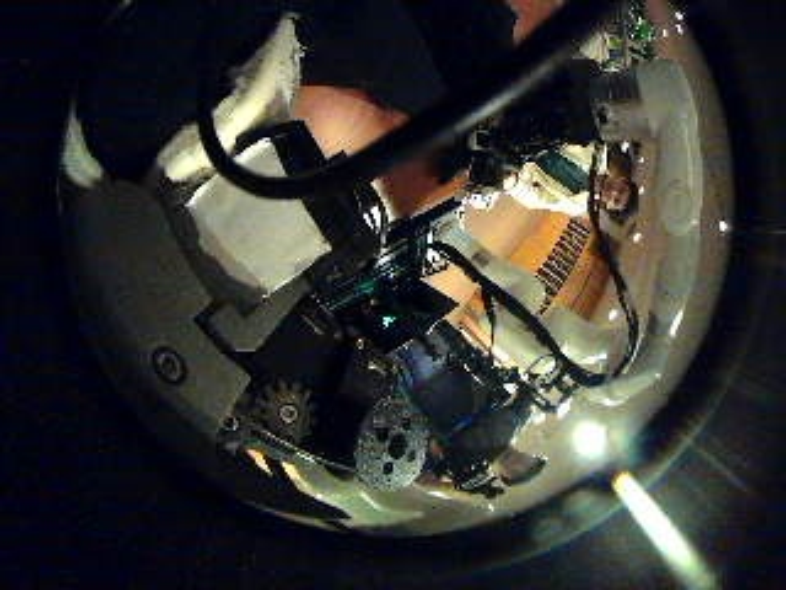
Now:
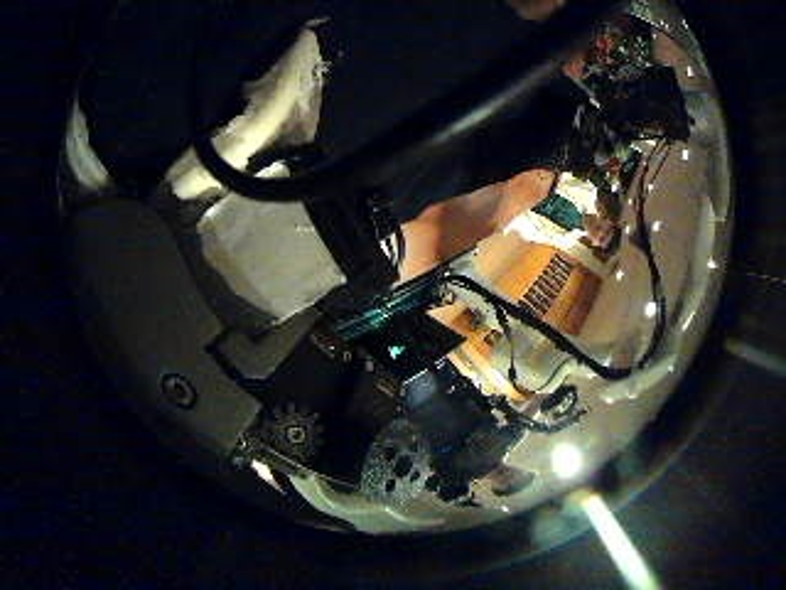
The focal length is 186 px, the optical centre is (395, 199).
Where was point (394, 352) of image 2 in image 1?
[386, 322]
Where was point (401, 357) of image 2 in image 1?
[392, 327]
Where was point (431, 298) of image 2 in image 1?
[418, 264]
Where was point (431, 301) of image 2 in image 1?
[419, 267]
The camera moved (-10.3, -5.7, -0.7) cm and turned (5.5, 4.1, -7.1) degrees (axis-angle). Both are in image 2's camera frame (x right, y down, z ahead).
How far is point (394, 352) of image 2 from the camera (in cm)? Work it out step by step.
In image 1: (386, 322)
Lens distortion: too large to triangulate
Estimated depth: about 44.7 cm
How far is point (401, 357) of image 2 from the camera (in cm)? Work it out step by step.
In image 1: (392, 327)
Lens distortion: too large to triangulate
Estimated depth: about 42.3 cm
